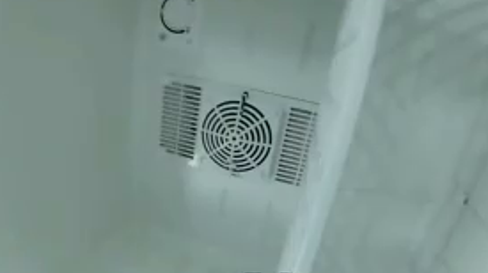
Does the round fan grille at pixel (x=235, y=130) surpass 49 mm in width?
Yes.
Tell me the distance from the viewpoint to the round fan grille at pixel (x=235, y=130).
The camera is 29.1 cm from the round fan grille at pixel (x=235, y=130).
